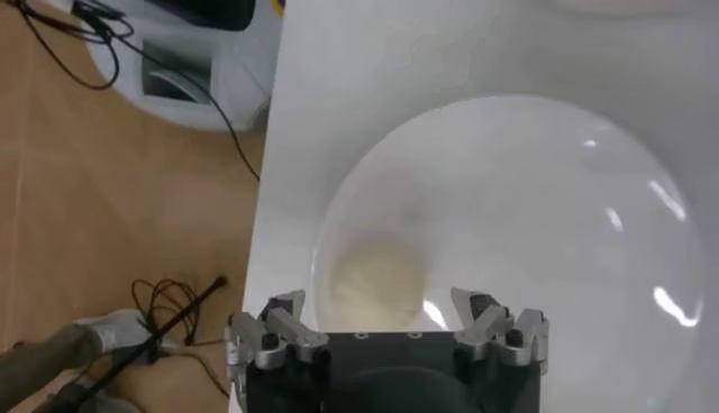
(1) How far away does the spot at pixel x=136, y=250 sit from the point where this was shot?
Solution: 115.4 cm
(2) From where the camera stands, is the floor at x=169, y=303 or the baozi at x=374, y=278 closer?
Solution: the baozi
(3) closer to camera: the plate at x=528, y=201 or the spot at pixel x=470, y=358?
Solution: the spot at pixel x=470, y=358
